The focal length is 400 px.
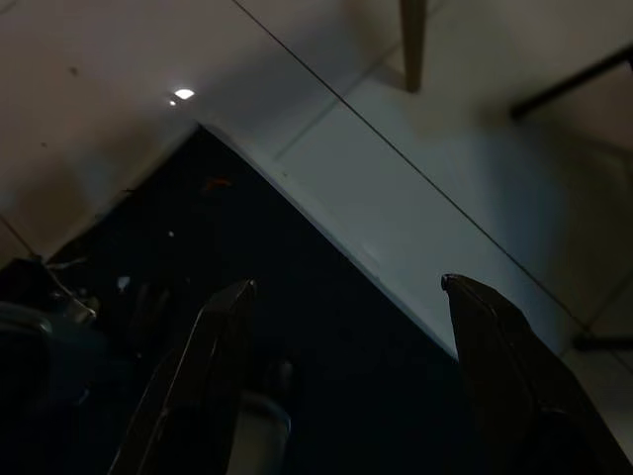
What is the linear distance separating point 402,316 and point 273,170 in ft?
1.054

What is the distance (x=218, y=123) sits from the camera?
70.4 centimetres

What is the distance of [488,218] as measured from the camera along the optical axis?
0.673 meters

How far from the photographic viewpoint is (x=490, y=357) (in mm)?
81

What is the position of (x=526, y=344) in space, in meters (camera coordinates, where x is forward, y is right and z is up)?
(0.076, 0.040, -0.021)

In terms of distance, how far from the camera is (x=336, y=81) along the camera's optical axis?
68.0cm

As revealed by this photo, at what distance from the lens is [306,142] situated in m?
0.677

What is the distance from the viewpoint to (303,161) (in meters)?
0.677

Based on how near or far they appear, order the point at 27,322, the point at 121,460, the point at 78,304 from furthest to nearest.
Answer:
the point at 78,304 > the point at 27,322 > the point at 121,460

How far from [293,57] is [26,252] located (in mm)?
575

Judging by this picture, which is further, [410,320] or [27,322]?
[410,320]

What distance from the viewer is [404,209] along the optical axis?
667mm

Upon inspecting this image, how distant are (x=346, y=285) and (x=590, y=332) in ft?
1.384

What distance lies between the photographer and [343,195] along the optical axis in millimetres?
668

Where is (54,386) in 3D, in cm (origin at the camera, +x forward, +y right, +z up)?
(36.6, -24.0, -14.0)

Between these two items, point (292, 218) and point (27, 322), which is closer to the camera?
point (27, 322)

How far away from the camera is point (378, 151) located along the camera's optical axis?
66.4cm

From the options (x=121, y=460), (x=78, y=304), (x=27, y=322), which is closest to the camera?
(x=121, y=460)

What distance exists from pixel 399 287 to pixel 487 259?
6.05 inches

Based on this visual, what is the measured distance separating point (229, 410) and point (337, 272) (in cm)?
57.5

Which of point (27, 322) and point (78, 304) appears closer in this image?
point (27, 322)

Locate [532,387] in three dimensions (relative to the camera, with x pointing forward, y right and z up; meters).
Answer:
(0.067, 0.036, -0.026)

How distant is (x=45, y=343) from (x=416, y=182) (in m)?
0.539
